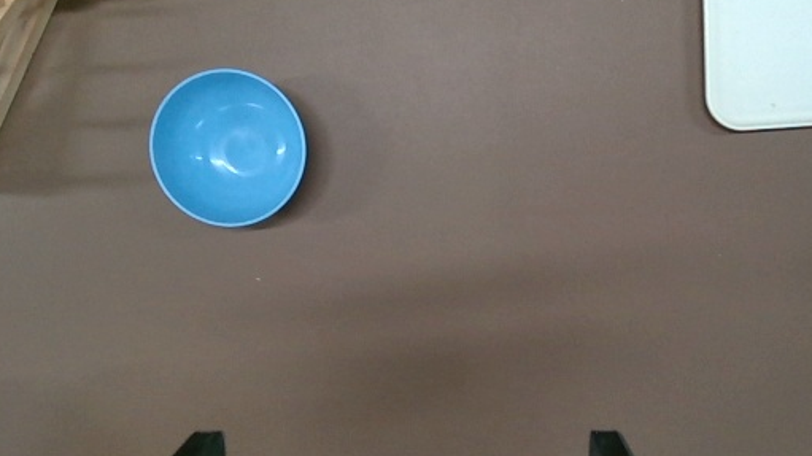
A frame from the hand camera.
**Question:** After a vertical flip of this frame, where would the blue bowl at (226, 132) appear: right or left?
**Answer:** left

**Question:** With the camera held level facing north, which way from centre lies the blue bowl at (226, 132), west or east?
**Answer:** west

